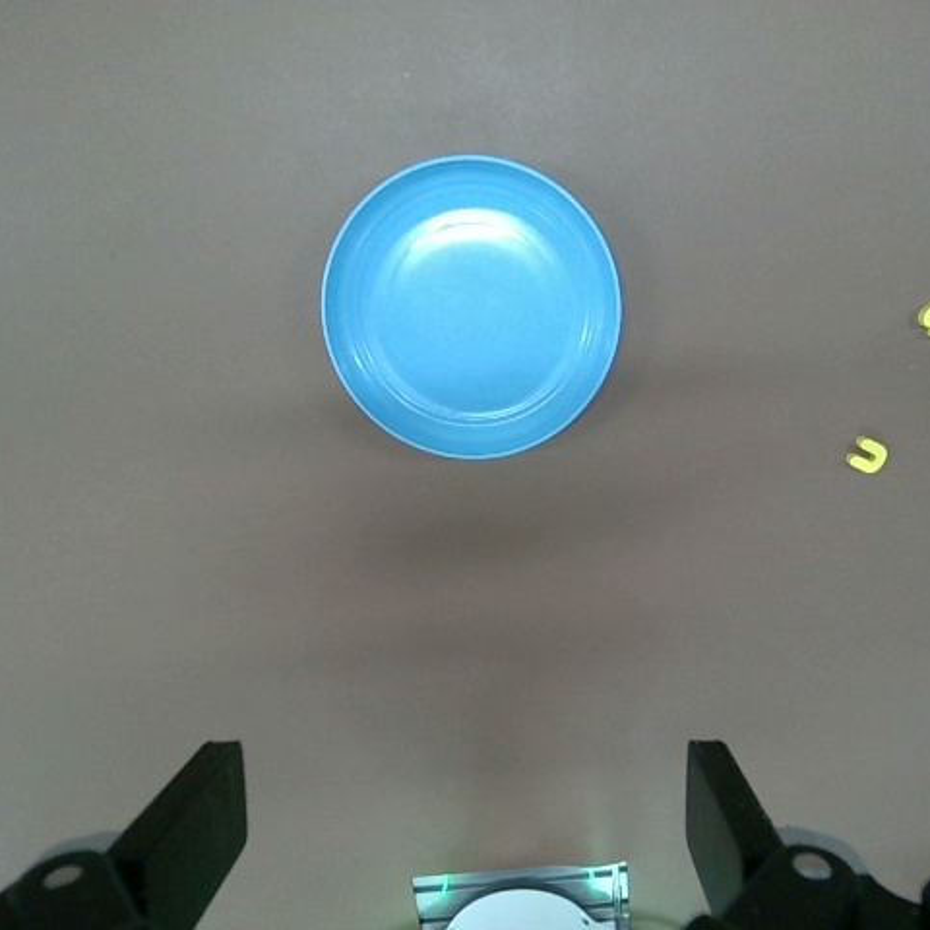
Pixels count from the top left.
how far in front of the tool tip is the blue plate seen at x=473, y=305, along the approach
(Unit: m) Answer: 0.362 m
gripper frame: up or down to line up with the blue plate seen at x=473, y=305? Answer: up
